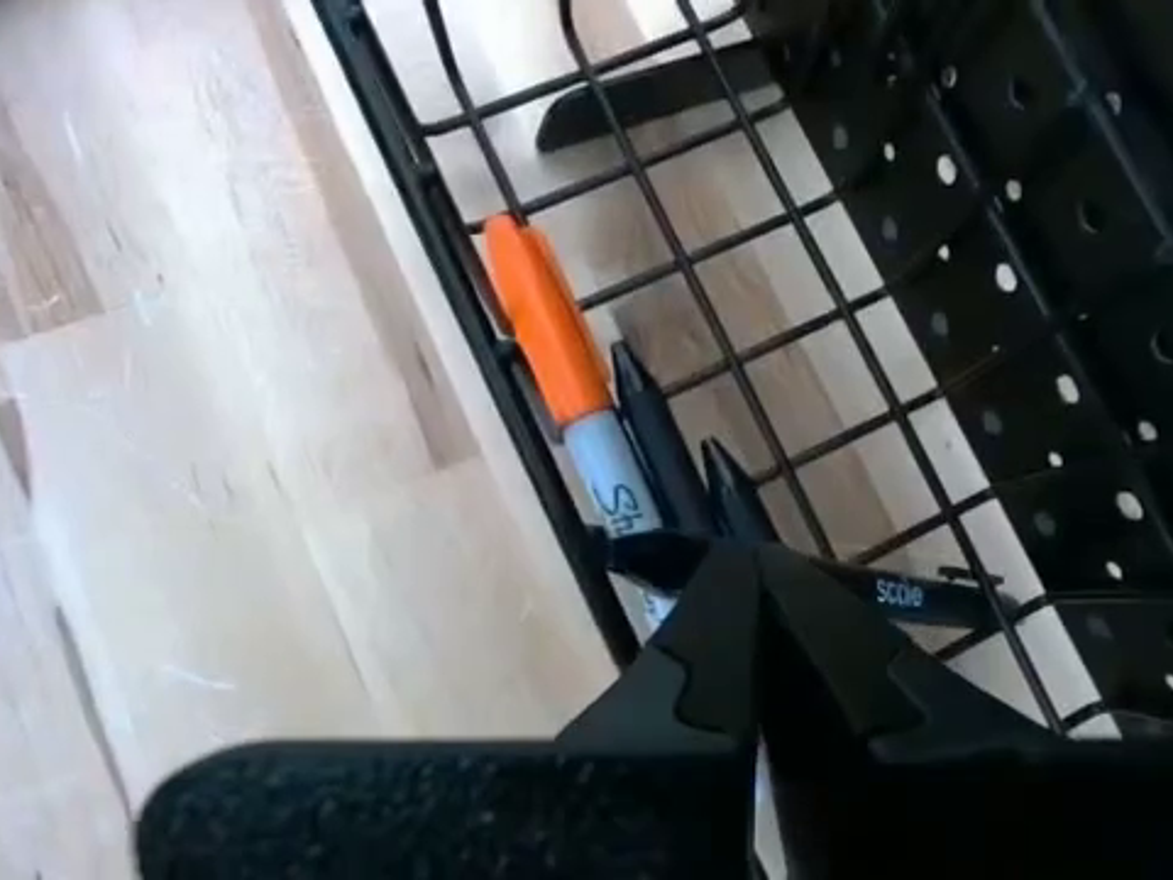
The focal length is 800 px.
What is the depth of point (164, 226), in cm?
18.7
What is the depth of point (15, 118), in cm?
18.6
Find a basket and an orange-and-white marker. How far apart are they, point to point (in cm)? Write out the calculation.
Basket: at (1142, 184), depth ≈ 12.1 cm
Orange-and-white marker: at (538, 304), depth ≈ 17.1 cm
Gap across the image ≈ 10.2 cm
Depth gap = 17.1 − 12.1 = 5.0 cm
Total distance = √(gap across the image² + depth gap²) = √(10.2² + 5.0²) = 11.4 cm
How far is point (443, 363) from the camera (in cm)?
19.3
